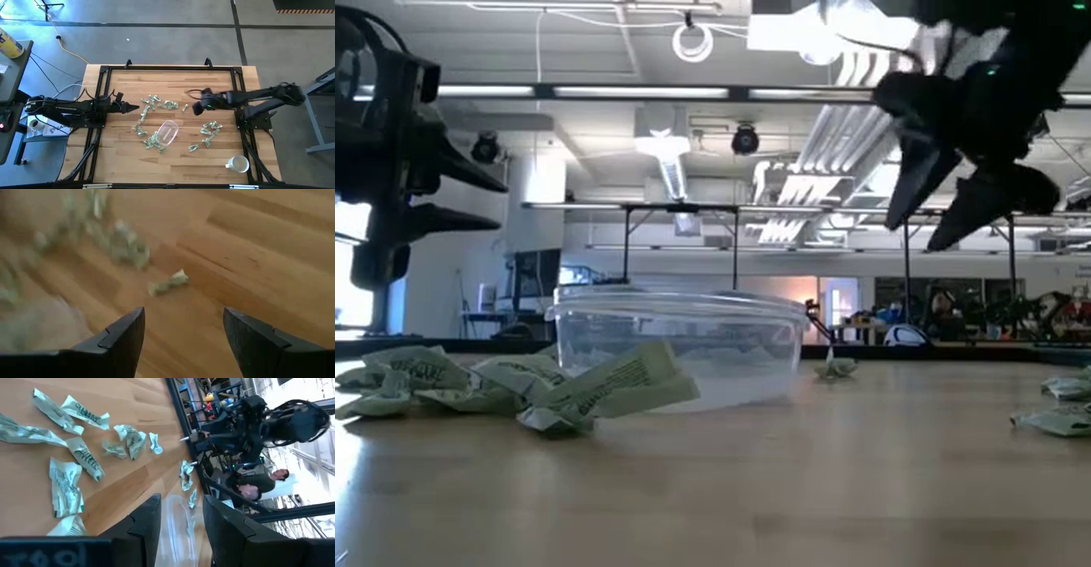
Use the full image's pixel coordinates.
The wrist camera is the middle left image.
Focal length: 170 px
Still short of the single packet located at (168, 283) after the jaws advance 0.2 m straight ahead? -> nope
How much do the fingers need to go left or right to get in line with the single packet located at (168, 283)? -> Approximately 1.3 cm left.
